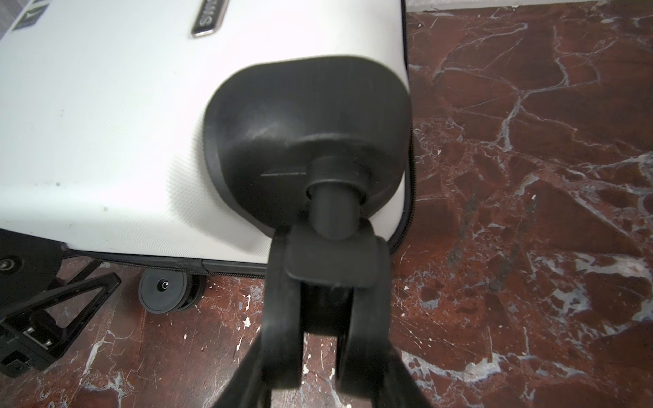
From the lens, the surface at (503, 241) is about 23.4cm away.
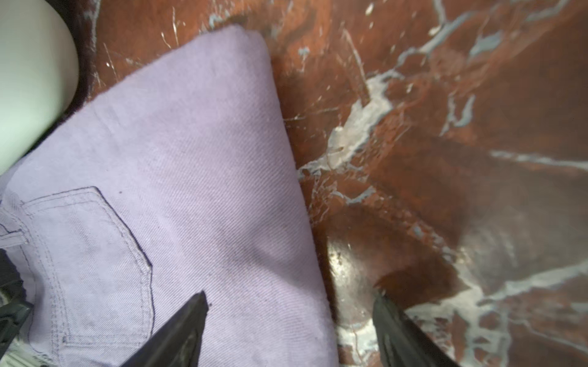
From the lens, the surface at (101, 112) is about 10.6cm away.
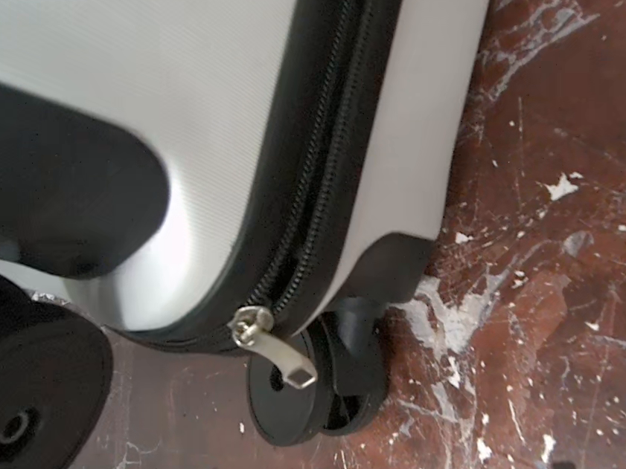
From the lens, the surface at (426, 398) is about 23.5cm away.
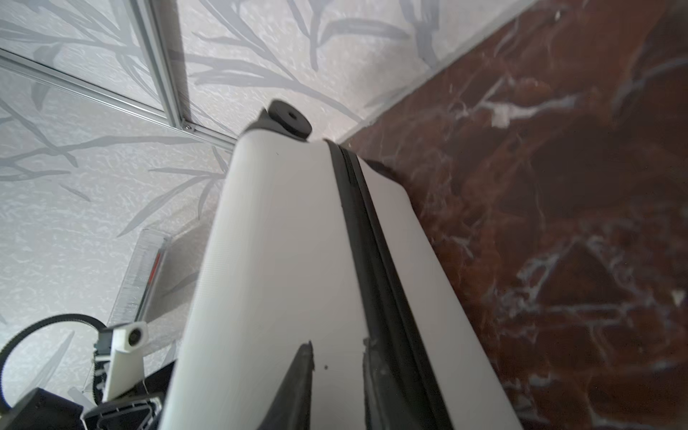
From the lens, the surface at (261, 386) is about 10.0cm away.
